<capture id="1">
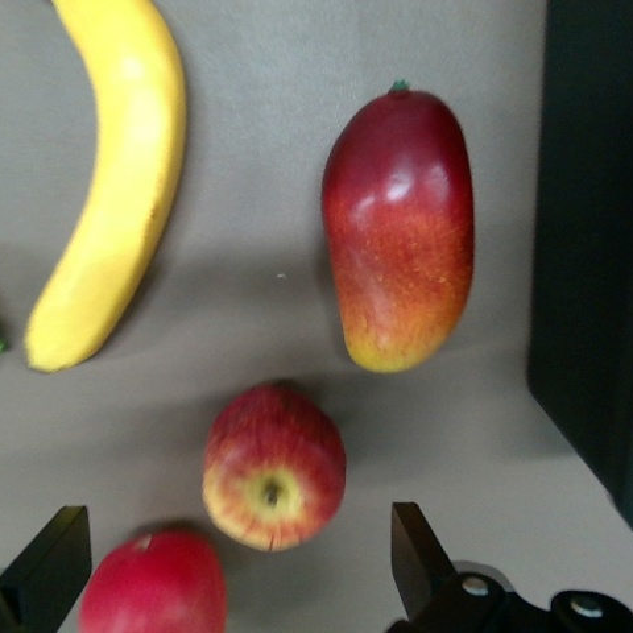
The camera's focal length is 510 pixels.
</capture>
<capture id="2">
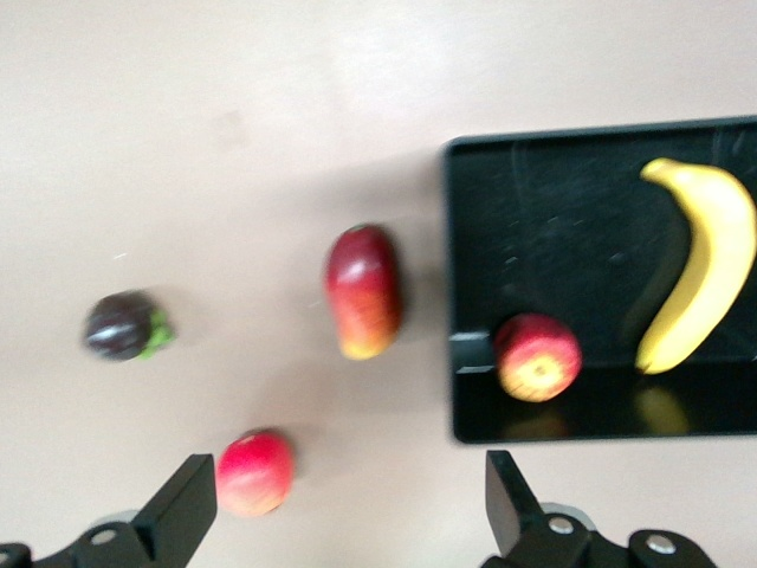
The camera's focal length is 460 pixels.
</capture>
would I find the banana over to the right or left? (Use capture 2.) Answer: Right.
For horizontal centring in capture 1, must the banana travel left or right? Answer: Right.
